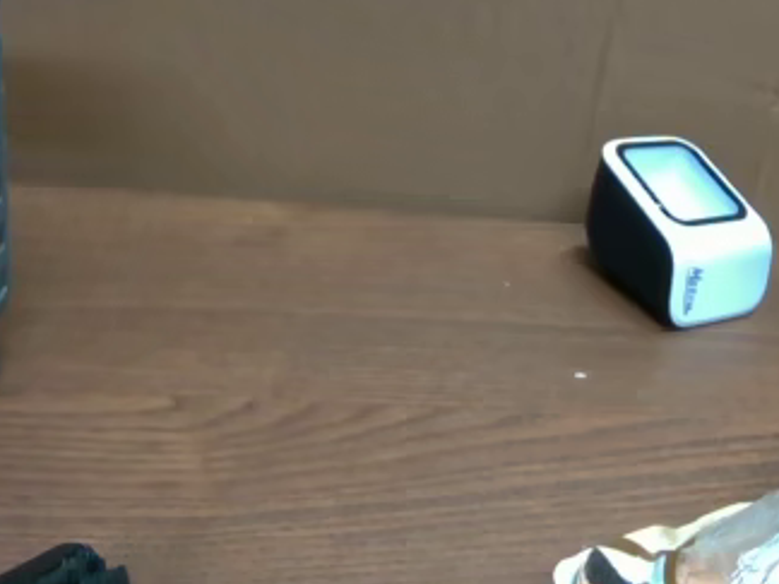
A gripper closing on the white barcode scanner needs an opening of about 10.0 centimeters.
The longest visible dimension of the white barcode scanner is 14.4 centimeters.
